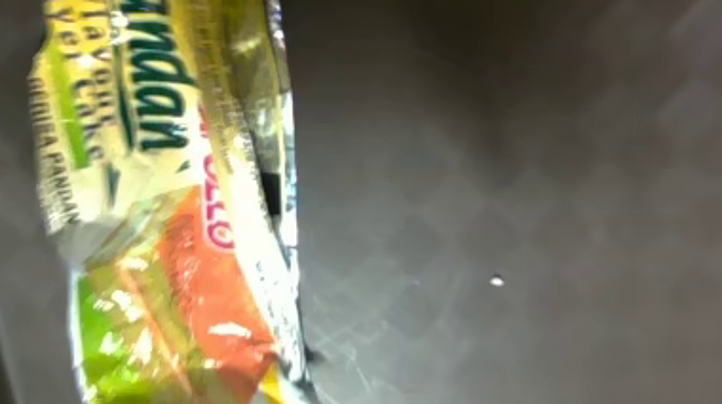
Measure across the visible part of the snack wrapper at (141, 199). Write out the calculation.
Physical span ~ 5.6 cm
Edge pixels: (42, 212), (293, 181)
Span in pixels = sqrt((293 - 42)**2 + (212 - 181)**2) = 253 px
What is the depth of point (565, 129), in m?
0.139
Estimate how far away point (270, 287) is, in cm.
13.8
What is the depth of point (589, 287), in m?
0.153
